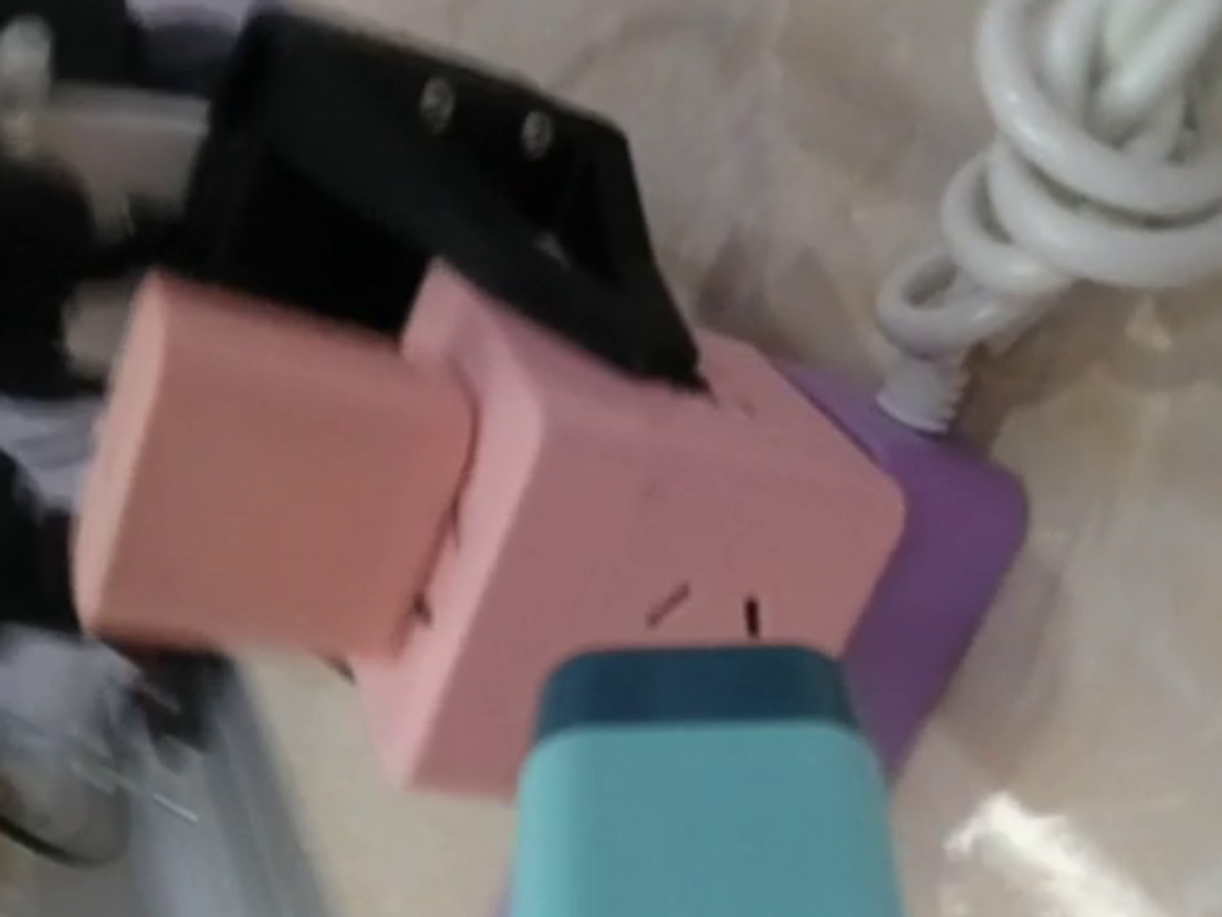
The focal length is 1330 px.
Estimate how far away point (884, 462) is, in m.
0.196
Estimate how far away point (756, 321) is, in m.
0.283
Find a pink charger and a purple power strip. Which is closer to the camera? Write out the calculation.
Pink charger: at (459, 509), depth: about 16.5 cm
Purple power strip: at (962, 535), depth: about 20.5 cm
Comparison: 16.5 < 20.5
Closer: pink charger
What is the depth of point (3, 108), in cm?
24.0
